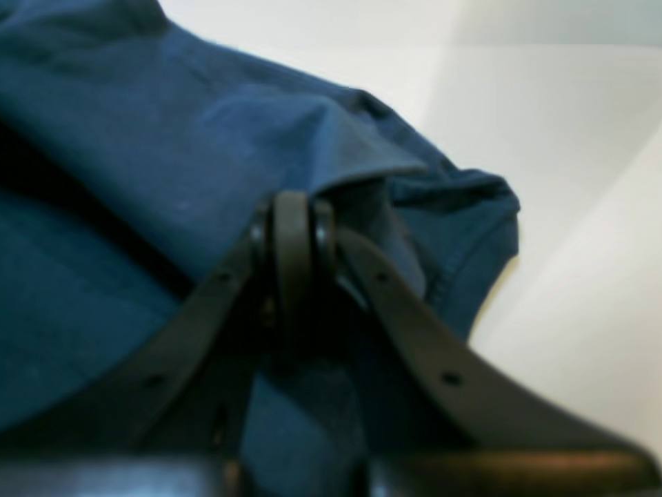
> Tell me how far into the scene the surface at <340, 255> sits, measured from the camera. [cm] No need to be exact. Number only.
9
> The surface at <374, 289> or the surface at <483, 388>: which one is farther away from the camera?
surface at <374, 289>
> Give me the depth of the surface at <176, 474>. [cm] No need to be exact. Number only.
3
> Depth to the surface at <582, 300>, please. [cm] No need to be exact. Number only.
21
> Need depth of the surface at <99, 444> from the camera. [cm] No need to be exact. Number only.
4
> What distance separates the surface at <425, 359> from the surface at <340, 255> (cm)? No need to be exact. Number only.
4
